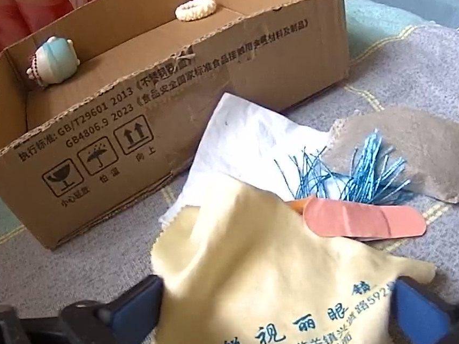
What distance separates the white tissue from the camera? About 244 millimetres.
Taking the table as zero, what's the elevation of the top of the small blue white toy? Its top is 54 millimetres up.
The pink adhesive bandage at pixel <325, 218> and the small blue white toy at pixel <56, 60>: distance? About 314 millimetres.
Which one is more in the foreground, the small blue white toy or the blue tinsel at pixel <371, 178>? The blue tinsel is in front.
